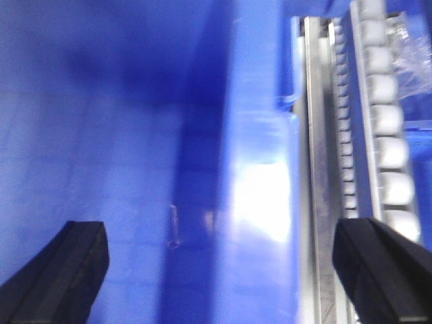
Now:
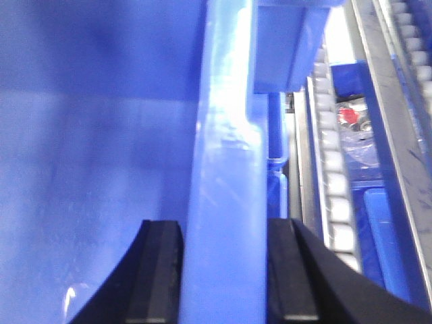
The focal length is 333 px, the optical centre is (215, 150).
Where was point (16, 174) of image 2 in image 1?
out of view
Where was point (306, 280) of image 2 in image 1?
on the gripper
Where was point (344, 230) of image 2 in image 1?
[407, 222]
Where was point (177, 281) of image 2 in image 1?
on the gripper
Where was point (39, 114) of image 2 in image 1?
out of view
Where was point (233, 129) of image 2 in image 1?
moved
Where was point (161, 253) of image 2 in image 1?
on the gripper
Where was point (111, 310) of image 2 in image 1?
on the gripper
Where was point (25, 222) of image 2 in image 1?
out of view
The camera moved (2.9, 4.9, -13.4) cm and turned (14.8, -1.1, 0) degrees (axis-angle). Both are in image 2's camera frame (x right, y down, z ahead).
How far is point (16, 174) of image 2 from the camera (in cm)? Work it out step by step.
Same point in image 1: out of view, so can't triangulate
Depth by eye ≈ 27.3 cm
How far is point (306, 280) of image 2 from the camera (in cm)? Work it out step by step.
Same point in image 1: it moves with the camera, so can't triangulate
Depth by eye ≈ 8.7 cm
